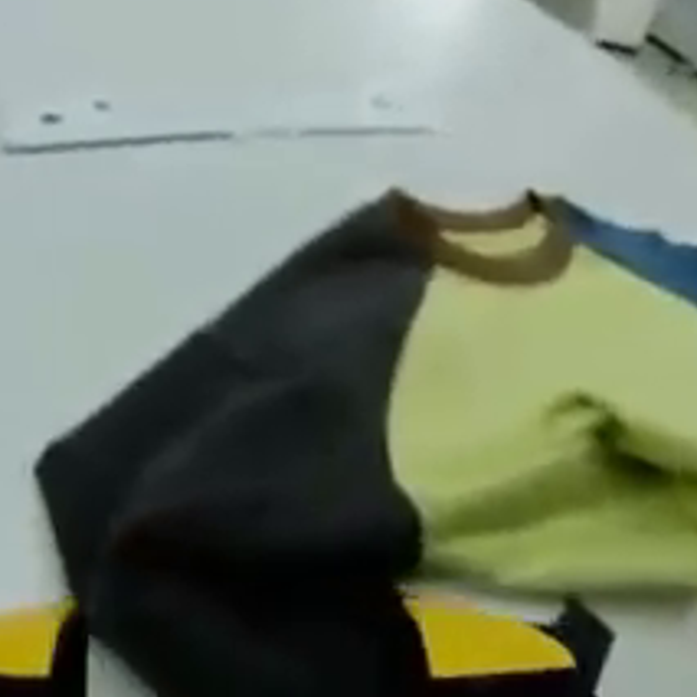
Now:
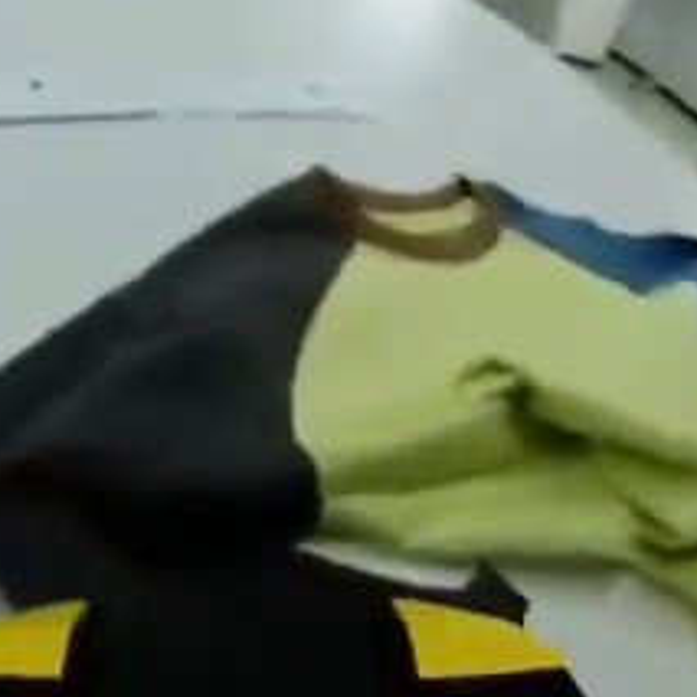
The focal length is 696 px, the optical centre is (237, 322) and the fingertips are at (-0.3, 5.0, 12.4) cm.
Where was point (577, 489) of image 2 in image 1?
[656, 520]
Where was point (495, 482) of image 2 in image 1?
[581, 516]
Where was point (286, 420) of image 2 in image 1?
[384, 461]
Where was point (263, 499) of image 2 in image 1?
[369, 545]
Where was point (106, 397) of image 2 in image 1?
[218, 446]
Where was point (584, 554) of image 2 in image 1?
[664, 584]
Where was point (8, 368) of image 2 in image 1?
[103, 414]
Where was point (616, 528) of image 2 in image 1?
[695, 558]
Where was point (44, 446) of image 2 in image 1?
[162, 504]
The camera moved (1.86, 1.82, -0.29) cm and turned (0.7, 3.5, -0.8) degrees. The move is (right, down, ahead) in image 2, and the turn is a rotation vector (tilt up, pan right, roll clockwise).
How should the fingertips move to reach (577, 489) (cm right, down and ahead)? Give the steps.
In image 1: (656, 520)
Lens distortion: too large to triangulate
Depth ≈ 23.7 cm
Right of the camera ≈ 12.9 cm
Down from the camera ≈ 6.3 cm
Offset = (right, down, depth) − fingertips = (12.9, 6.3, 23.7) − (-0.3, 5.0, 12.4) = (13.2, 1.3, 11.3) cm
Between the fingers? no
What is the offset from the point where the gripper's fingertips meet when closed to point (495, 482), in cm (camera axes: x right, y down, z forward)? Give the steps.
In image 1: (581, 516)
Lens distortion: too large to triangulate
Depth ≈ 23.8 cm
Right of the camera ≈ 9.5 cm
Down from the camera ≈ 5.9 cm
Offset = (right, down, depth) − fingertips = (9.5, 5.9, 23.8) − (-0.3, 5.0, 12.4) = (9.8, 0.9, 11.4) cm
Between the fingers? no
